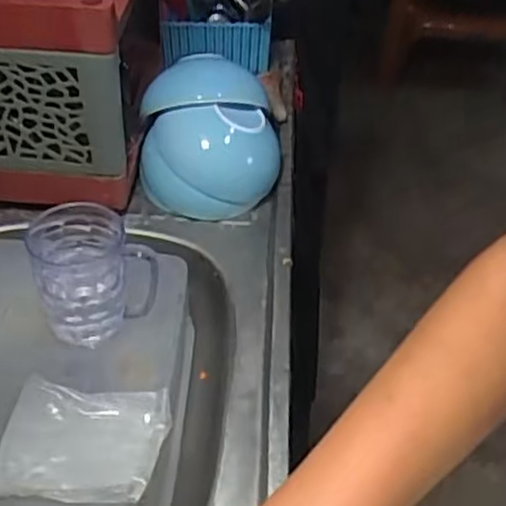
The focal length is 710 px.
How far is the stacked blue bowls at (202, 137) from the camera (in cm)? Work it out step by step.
Edges: (210, 53), (210, 221)
Real span: about 22.2 cm
Span in pixels = 221 - 53 = 168 px
Depth = focal length * real span / span in pixels = 710 * 22.2 / 168 = 93.8 cm
